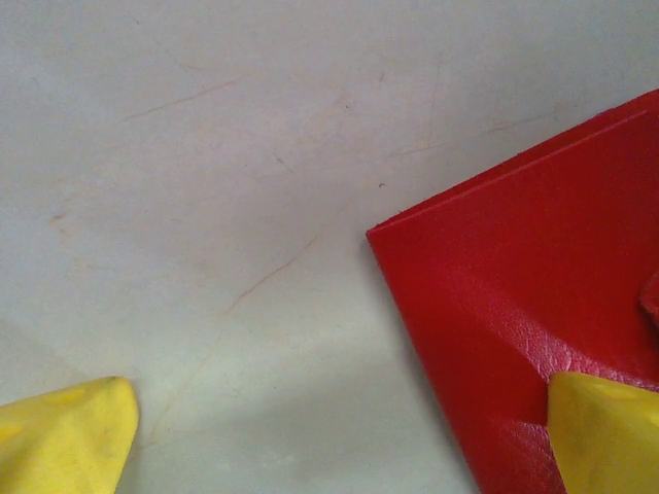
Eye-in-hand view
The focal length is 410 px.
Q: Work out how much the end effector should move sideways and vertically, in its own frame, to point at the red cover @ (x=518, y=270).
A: Right: 42 mm; up: 27 mm
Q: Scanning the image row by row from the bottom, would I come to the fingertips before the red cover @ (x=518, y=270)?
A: Yes
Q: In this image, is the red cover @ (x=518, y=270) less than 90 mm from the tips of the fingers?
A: Yes
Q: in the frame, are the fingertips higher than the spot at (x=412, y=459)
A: Yes
